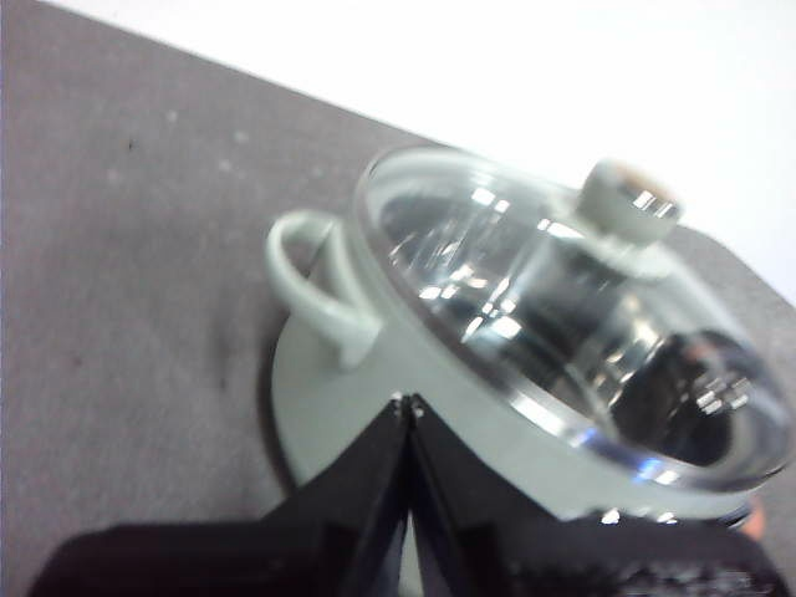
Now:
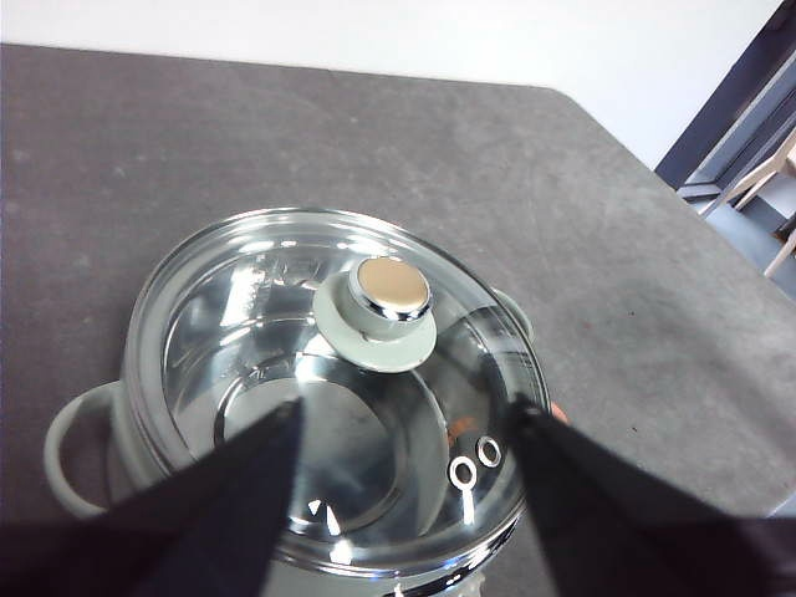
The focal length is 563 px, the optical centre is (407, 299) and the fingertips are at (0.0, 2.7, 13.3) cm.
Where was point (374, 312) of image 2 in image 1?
[624, 198]
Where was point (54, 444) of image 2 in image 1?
[277, 240]
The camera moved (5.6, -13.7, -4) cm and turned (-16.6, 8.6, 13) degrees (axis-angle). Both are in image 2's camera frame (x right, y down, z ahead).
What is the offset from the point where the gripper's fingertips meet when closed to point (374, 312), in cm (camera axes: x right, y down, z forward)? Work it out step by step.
Same point in image 1: (624, 198)
Lens distortion: small
Corrected for the turn = (624, 198) rotated by (16.6, -8.6, -13) degrees = (501, -17)
Parallax in y = -17 - 312 = -329 px
Pixels from centre = -17 - 299 = -316 px
Depth = (focal length · move down - pixels from centre · move ahead) / parallax = (563 · (-13.7) - (-316) · (-4)) / (-329) = (-7713.1 - 1264) / (-329) = -8977.1 / (-329) = 27.3 cm
Right of the camera = (x - centre x) · depth / focal length = (374 - 407) · 27.3 / 563 = -1.6 cm
Down from the camera = (y - centre y) · depth / focal length = (312 - 299) · 27.3 / 563 = 0.6 cm
Offset = (right, down, depth) - fingertips = (-1.6, 0.6, 27.3) - (0.0, 2.7, 13.3) = (-1.6, -2.1, 14.0) cm
Between the fingers? no
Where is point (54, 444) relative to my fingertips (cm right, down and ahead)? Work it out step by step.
Same point in image 1: (277, 240)
Lens distortion: small
Corrected for the turn = (277, 240) rotated by (16.6, -8.6, -13) degrees = (140, 105)
Parallax in y = 105 - 444 = -339 px
Pixels from centre = 105 - 299 = -194 px
Depth = (focal length · move down - pixels from centre · move ahead) / parallax = (563 · (-13.7) - (-194) · (-4)) / (-339) = (-7713.1 - 776) / (-339) = -8489.1 / (-339) = 25.0 cm
Right of the camera = (x - centre x) · depth / focal length = (54 - 407) · 25.0 / 563 = -15.7 cm
Down from the camera = (y - centre y) · depth / focal length = (444 - 299) · 25.0 / 563 = 6.4 cm
Offset = (right, down, depth) - fingertips = (-15.7, 6.4, 25.0) - (0.0, 2.7, 13.3) = (-15.7, 3.7, 11.7) cm
Between the fingers? no
